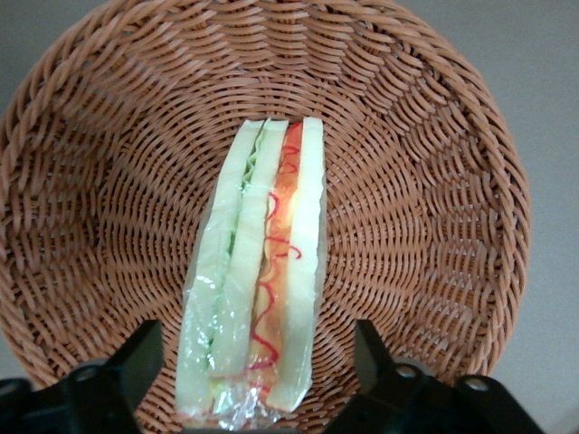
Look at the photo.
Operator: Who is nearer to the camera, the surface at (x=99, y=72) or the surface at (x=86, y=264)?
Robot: surface at (x=99, y=72)
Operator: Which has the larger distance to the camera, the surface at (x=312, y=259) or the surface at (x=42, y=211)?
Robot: surface at (x=42, y=211)
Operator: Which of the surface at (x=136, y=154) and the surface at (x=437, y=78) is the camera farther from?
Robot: surface at (x=136, y=154)
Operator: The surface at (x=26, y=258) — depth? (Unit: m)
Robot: 0.199
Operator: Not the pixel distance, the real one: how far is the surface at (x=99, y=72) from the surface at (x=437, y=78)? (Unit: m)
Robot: 0.173
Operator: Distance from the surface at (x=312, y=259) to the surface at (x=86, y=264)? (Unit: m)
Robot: 0.164
